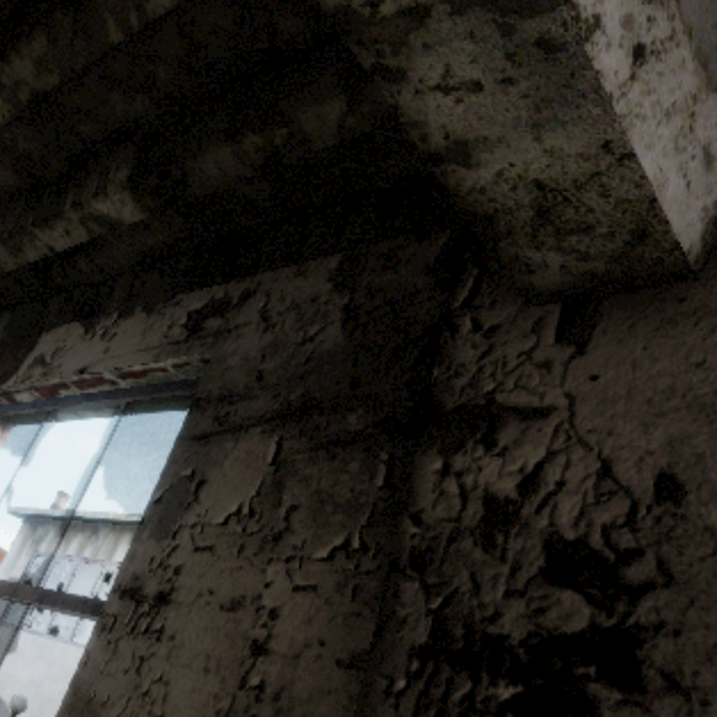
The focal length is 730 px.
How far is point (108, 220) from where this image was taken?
2.42 m

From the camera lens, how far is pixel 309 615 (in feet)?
5.12

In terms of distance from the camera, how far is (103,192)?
7.56ft

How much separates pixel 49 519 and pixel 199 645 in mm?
21295

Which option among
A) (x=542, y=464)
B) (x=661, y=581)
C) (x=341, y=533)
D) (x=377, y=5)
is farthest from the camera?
(x=341, y=533)

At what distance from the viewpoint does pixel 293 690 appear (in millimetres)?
1477

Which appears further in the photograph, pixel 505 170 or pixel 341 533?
pixel 341 533

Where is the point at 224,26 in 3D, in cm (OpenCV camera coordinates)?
(-36, -89, 187)

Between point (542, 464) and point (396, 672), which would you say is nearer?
point (396, 672)

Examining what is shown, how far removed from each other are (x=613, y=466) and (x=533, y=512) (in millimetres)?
130

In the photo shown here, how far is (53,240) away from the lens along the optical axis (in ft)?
8.56

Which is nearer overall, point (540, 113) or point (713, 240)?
point (540, 113)

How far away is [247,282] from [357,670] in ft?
4.59

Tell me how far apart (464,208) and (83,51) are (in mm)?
1227

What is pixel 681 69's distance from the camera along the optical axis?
1.13 meters

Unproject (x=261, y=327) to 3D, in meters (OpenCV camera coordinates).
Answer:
(-0.32, -0.10, 2.28)

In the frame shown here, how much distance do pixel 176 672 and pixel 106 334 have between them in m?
1.57

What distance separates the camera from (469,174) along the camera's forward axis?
3.88 feet

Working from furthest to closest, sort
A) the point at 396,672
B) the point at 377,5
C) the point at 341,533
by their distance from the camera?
1. the point at 341,533
2. the point at 396,672
3. the point at 377,5

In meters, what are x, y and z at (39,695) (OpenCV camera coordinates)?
(-7.47, 7.85, 16.52)

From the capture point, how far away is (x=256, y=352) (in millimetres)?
2211

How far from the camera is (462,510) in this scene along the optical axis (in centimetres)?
123

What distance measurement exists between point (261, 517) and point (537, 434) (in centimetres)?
80
